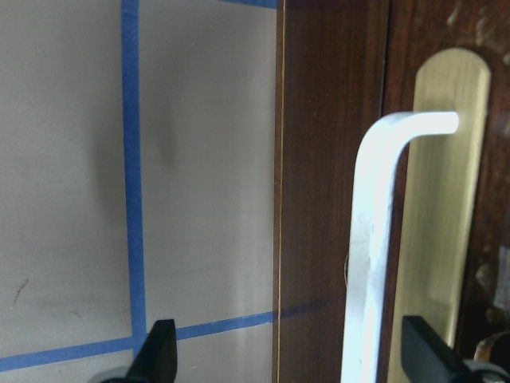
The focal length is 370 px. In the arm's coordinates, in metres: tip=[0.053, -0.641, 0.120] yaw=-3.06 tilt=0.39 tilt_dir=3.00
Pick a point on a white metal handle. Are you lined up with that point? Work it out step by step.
White metal handle: pixel (370, 239)
Where the gripper would land: (211, 240)
Error right in the picture ≈ 0.016 m
Error up in the picture ≈ 0.047 m
Picture right, in the arm's axes = (cos(yaw), sin(yaw)) = (cos(-3.06), sin(-3.06)) = (-0.997, -0.082)
Picture up, in the arm's axes = (-sin(yaw), cos(yaw)) = (0.082, -0.997)
Move = error right * picture right + error up * picture up = 0.016 * (-0.997, -0.082) + 0.047 * (0.082, -0.997) = (-0.012, -0.048) m
New position = tip + move = (0.053, -0.641) + (-0.012, -0.048) = (0.041, -0.689) m
Distance to move = sqrt((-0.012)^2 + (-0.048)^2) = 0.049 m
Lined up (within 0.02 m)? 0.049 >= 0.02, so no
